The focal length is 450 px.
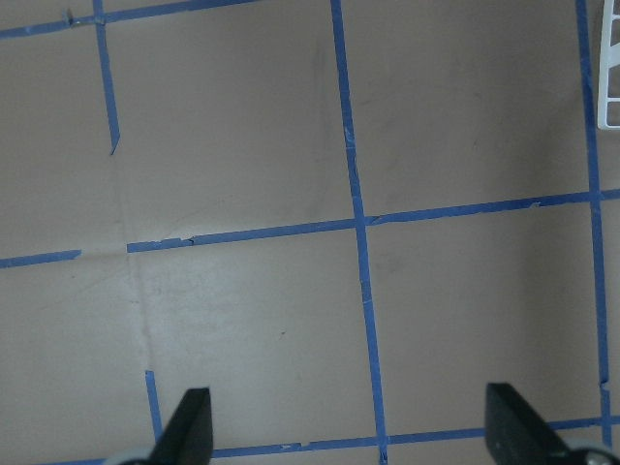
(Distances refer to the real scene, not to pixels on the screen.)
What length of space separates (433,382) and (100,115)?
452 millimetres

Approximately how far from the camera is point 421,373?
482mm

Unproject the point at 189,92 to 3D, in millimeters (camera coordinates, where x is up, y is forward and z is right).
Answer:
(145, 466, -127)

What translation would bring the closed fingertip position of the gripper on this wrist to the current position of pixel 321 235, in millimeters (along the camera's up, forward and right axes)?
(54, 313, -2)

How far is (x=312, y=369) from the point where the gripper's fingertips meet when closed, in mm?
340

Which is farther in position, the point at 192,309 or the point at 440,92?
the point at 192,309

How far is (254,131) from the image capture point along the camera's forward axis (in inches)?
18.37

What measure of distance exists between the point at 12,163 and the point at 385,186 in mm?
400

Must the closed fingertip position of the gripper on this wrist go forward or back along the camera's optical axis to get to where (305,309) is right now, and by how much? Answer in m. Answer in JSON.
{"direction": "forward", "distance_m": 0.322}

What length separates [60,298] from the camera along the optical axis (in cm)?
49.5

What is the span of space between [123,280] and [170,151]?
149mm

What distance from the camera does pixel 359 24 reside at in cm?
45.1

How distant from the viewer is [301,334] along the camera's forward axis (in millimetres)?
485

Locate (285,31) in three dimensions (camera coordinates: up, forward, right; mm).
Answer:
(203, 455, -27)

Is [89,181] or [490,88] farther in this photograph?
[89,181]

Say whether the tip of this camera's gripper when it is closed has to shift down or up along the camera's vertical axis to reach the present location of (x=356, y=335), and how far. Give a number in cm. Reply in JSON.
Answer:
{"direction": "down", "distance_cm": 5.3}

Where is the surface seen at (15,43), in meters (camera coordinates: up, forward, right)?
(0.200, 0.470, -0.312)

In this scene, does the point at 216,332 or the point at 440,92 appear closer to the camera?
the point at 440,92

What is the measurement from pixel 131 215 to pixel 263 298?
0.167m

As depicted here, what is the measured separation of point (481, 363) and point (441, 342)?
0.160 feet

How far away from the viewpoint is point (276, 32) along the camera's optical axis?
1.495 feet

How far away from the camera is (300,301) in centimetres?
48.1

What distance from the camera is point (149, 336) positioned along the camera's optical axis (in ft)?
1.621

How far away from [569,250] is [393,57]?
26.6cm

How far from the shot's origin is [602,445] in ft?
1.570
